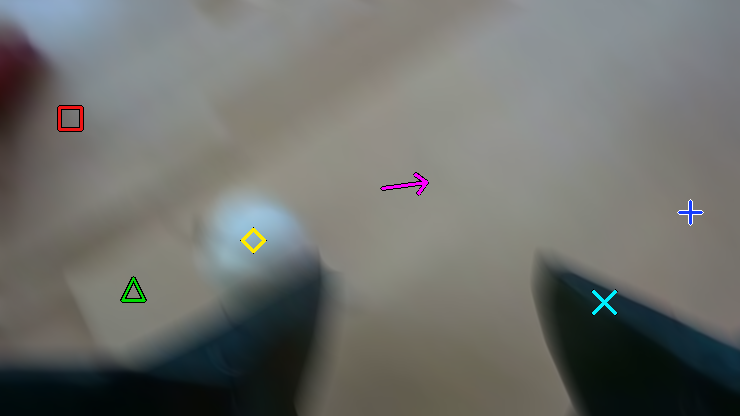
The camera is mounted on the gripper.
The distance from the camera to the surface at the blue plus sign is 0.208 meters.
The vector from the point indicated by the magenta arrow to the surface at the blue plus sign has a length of 0.133 meters.
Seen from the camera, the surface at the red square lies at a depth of 0.246 meters.
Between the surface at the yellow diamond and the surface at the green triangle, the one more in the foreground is the surface at the yellow diamond.
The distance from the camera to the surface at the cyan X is 0.080 meters.
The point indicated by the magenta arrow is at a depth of 0.222 meters.
